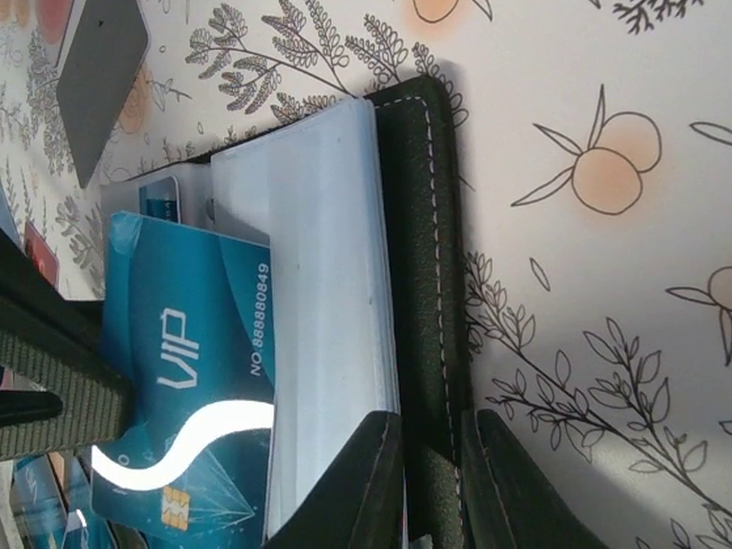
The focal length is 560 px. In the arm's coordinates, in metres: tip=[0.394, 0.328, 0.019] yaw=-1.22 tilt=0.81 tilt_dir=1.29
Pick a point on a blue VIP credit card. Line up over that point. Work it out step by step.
Blue VIP credit card: pixel (183, 366)
Spot straight below the gripper: (444, 437)
Gap right in the image ≈ -0.076 m
Gap up in the image ≈ 0.003 m
Image right, in the arm's axes = (cos(yaw), sin(yaw)) = (cos(-1.22), sin(-1.22)) = (0.344, -0.939)
Image up, in the arm's axes = (-sin(yaw), cos(yaw)) = (0.939, 0.344)
Move = gap right × image right + gap up × image up = -0.076 × (0.344, -0.939) + 0.003 × (0.939, 0.344) = (-0.023, 0.072) m
Target = tip + move = (0.394, 0.328) + (-0.023, 0.072) = (0.371, 0.400) m
Distance to move = √((-0.023)² + 0.072²) = 0.076 m
Lined up already (within 0.02 m)? 0.076 ≥ 0.02, so no
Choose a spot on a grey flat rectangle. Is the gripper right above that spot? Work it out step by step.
Grey flat rectangle: pixel (98, 50)
Spot straight below the gripper: (444, 437)
Gap right in the image ≈ -0.170 m
Gap up in the image ≈ 0.107 m
Image right, in the arm's axes = (cos(yaw), sin(yaw)) = (cos(-1.22), sin(-1.22)) = (0.344, -0.939)
Image up, in the arm's axes = (-sin(yaw), cos(yaw)) = (0.939, 0.344)
Move = gap right × image right + gap up × image up = -0.170 × (0.344, -0.939) + 0.107 × (0.939, 0.344) = (0.042, 0.196) m
Target = tip + move = (0.394, 0.328) + (0.042, 0.196) = (0.436, 0.524) m
Distance to move = √(0.042² + 0.196²) = 0.200 m
Lined up (within 0.02 m)? 0.200 ≥ 0.02, so no
